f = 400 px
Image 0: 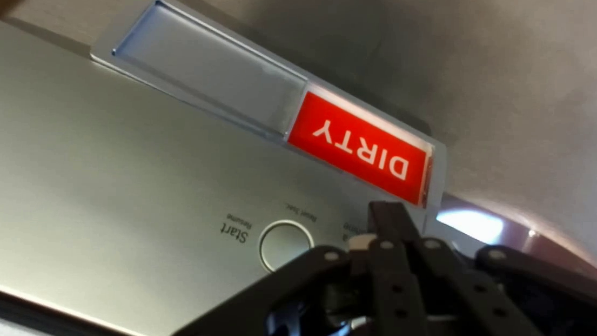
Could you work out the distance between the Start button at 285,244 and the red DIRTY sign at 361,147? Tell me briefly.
About 7.1cm.
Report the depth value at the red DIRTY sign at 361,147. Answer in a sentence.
That's 20.5cm.
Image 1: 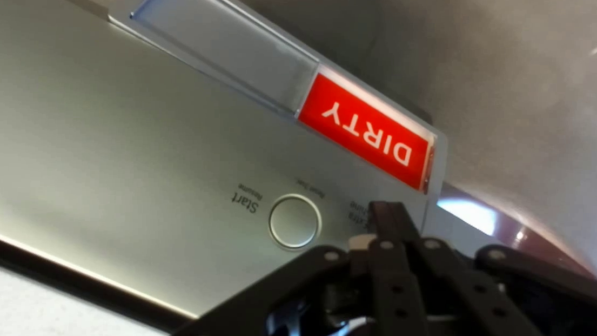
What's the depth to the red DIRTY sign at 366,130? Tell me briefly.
Estimated at 20.8cm.
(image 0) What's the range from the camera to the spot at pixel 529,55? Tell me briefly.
About 32.5cm from the camera.
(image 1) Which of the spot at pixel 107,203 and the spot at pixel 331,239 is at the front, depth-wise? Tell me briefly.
Closer: the spot at pixel 107,203
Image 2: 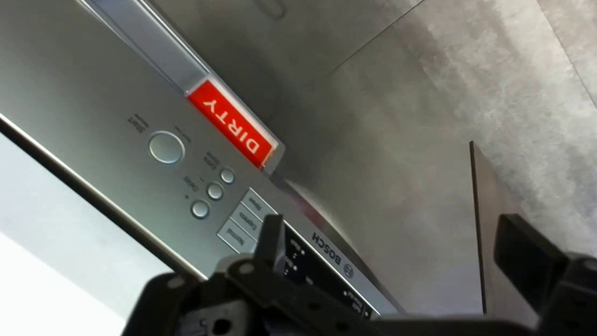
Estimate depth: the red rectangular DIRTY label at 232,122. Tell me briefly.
Estimated at 31.8cm.
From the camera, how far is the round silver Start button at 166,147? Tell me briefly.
Looks like 25.6cm.
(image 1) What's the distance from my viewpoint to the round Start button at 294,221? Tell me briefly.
Around 16.4cm.
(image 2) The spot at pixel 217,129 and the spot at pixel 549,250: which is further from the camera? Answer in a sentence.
I think the spot at pixel 217,129.
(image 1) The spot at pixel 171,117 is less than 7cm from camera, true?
No
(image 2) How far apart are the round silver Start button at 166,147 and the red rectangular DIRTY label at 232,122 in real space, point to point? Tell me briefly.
Approximately 7.3cm.
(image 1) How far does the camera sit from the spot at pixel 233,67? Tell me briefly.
18.6cm, roughly.
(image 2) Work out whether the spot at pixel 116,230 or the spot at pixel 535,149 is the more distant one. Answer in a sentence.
The spot at pixel 535,149 is the more distant one.
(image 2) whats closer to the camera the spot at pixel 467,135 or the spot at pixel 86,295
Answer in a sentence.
The closer one is the spot at pixel 86,295.
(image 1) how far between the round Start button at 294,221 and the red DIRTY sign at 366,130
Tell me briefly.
Just about 7.1cm.
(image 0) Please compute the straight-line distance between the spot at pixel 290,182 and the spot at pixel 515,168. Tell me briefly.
Around 16.3cm.
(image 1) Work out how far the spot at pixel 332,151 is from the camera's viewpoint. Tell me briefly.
Around 18.3cm.
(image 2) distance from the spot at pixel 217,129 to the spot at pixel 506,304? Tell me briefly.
Estimated: 48.6cm.
